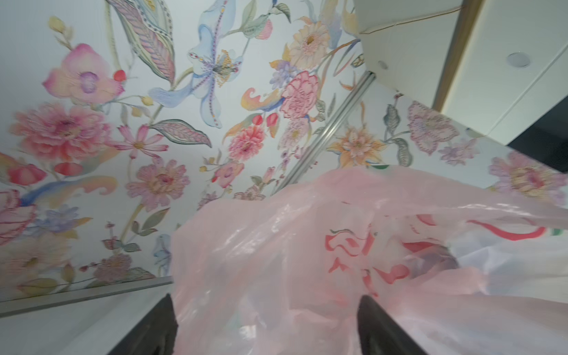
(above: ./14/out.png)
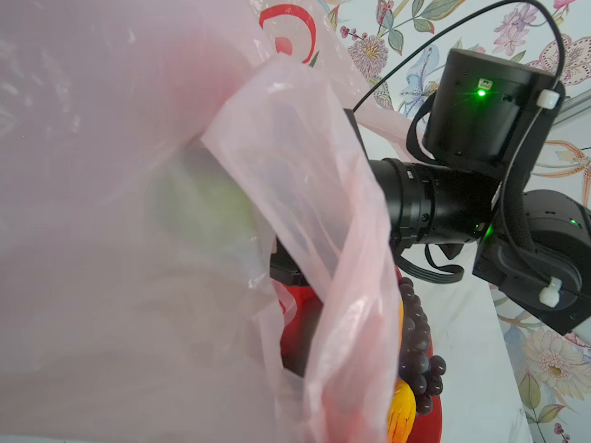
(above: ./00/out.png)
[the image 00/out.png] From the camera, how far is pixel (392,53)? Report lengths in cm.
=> roughly 58.8 cm
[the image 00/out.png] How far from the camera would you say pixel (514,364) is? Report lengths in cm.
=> roughly 68.2 cm
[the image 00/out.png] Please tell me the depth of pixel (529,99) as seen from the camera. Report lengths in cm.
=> roughly 15.4 cm
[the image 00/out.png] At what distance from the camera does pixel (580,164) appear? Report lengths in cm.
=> roughly 64.8 cm
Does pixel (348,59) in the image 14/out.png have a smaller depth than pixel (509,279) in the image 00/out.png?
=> no
